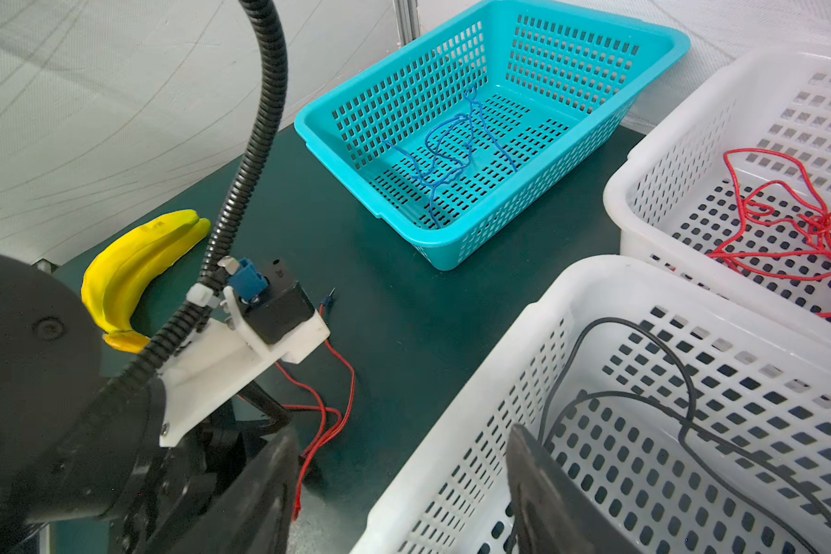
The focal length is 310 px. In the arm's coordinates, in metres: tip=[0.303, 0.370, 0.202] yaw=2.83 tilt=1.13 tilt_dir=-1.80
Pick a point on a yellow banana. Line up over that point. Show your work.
Yellow banana: at (153, 259)
Where the gripper would land: (425, 474)
Offset right in the picture ≈ -0.337 m
Offset up in the picture ≈ 0.232 m
Picture right, in the arm's axes = (cos(yaw), sin(yaw)) = (cos(2.83), sin(2.83)) = (-0.952, 0.307)
Picture up, in the arm's axes = (-sin(yaw), cos(yaw)) = (-0.307, -0.952)
Move = offset right × picture right + offset up × picture up = -0.337 × (-0.952, 0.307) + 0.232 × (-0.307, -0.952) = (0.250, -0.324) m
New position = tip + move = (0.303, 0.370) + (0.250, -0.324) = (0.553, 0.046) m
Distance to move = √(0.250² + (-0.324)²) = 0.409 m
Already lined up (within 0.02 m)? 0.409 ≥ 0.02, so no
